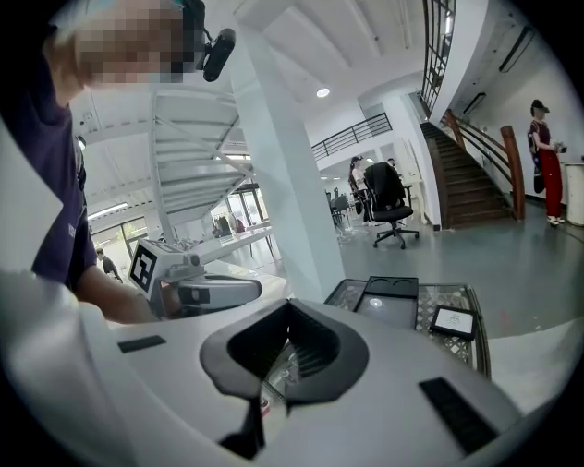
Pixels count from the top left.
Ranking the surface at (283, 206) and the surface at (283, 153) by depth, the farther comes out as the surface at (283, 206).
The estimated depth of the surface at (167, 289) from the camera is 13.0 cm.
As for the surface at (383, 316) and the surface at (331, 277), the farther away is the surface at (331, 277).
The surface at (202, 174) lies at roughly 68.6 cm from the camera.
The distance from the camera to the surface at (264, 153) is 57.7 cm.
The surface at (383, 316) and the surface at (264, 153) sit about 78.3 cm from each other.
